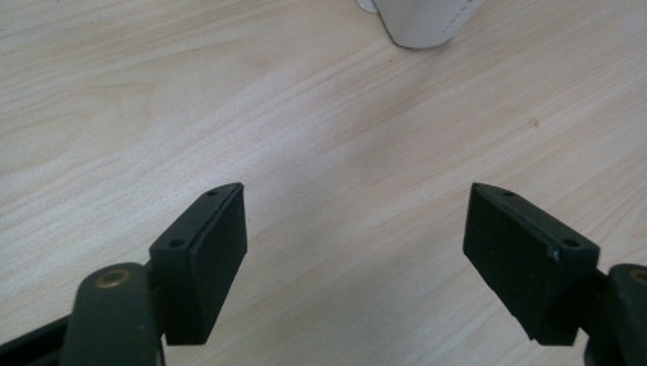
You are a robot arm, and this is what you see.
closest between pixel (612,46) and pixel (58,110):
pixel (58,110)
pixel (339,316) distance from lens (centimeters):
14.8
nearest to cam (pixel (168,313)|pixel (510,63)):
pixel (168,313)
